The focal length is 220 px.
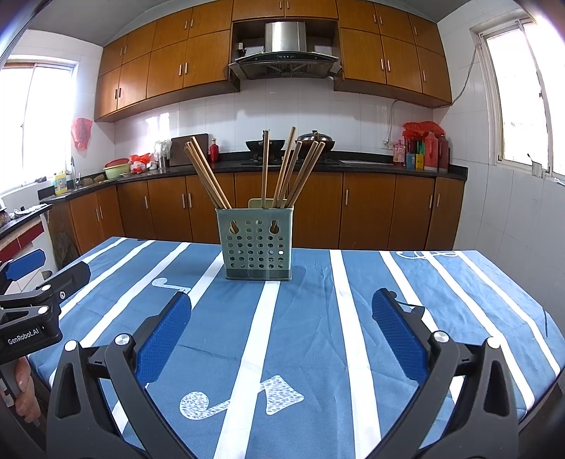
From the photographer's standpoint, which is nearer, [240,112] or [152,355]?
[152,355]

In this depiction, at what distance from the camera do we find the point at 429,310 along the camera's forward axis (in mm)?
298

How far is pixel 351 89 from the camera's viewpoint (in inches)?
64.41

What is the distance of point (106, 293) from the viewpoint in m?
0.33

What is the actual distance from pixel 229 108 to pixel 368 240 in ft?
5.67

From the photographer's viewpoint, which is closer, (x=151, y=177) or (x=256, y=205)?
(x=256, y=205)

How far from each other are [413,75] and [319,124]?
41.37 inches

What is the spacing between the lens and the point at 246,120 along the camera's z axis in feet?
6.12

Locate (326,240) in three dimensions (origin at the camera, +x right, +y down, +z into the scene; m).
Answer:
(0.331, 0.088, 1.628)

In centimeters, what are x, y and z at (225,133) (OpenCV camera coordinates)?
(-54.4, -91.8, 191.4)

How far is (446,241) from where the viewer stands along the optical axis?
1574mm

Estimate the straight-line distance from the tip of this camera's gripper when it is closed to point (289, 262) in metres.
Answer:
0.28

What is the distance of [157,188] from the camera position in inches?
60.11

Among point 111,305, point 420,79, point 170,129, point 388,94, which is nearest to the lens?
point 111,305

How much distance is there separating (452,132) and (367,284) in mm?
2072

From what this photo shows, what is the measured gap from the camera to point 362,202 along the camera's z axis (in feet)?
4.96

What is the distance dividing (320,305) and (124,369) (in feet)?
1.08

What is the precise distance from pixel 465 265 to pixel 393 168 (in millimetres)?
1223

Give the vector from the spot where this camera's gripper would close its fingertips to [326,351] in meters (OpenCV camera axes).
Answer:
(0.057, 0.124, 0.123)

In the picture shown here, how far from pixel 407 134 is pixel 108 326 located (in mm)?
2359

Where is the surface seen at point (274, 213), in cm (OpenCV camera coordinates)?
(-1.2, -2.6, 36.4)

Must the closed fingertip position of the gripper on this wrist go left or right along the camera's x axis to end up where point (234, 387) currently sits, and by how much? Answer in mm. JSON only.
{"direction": "left", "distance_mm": 56}

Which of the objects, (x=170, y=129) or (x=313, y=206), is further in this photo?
(x=170, y=129)

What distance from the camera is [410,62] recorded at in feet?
4.09

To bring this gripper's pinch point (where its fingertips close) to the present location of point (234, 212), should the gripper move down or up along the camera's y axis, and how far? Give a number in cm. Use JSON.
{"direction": "up", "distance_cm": 6.5}

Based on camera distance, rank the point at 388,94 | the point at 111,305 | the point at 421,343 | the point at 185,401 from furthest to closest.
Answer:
the point at 388,94 > the point at 111,305 > the point at 185,401 > the point at 421,343

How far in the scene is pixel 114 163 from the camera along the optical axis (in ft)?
5.65
